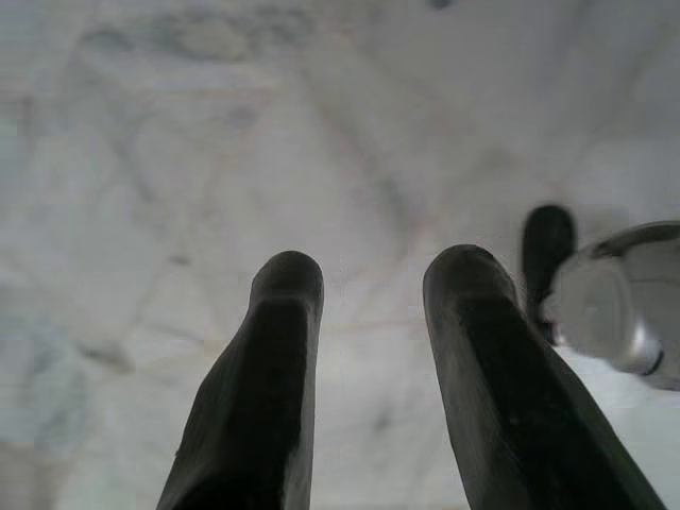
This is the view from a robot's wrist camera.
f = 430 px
Taking depth into account, the point at (403, 394) and the point at (459, 251) are 0.582 metres apart.
Taking depth into account, the point at (332, 20) and the point at (421, 192) are 0.273 metres apart.
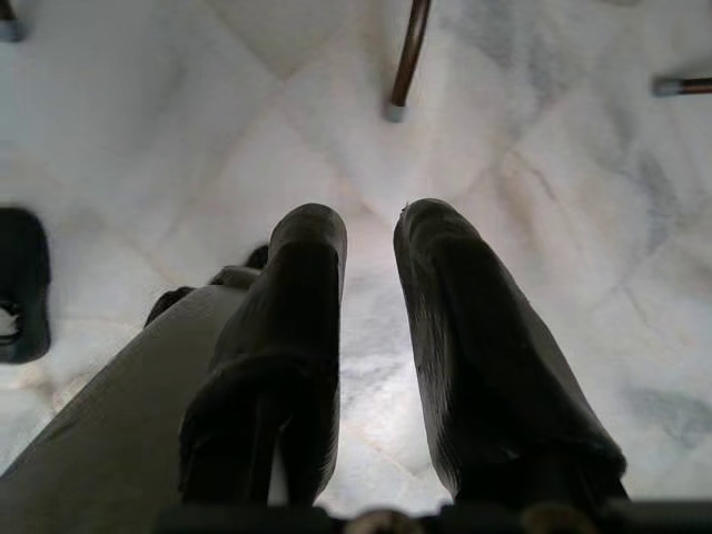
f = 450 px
Taking depth into account, the point at (208, 195) and the point at (90, 307) are 0.216 metres apart.
Taking depth into account, the point at (203, 178) and the point at (415, 94) are 0.314 metres apart.
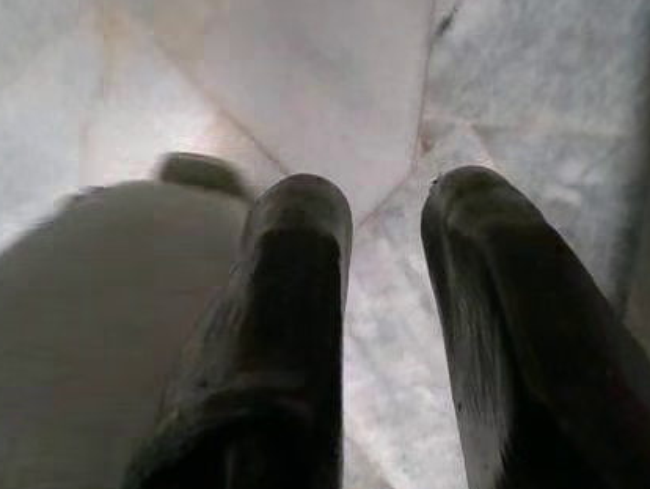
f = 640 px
Taking depth into account, the point at (404, 299) and the point at (407, 172) are 0.133 metres apart.
Taking depth into account, the point at (124, 143) and the point at (580, 283) are 0.575 metres apart.
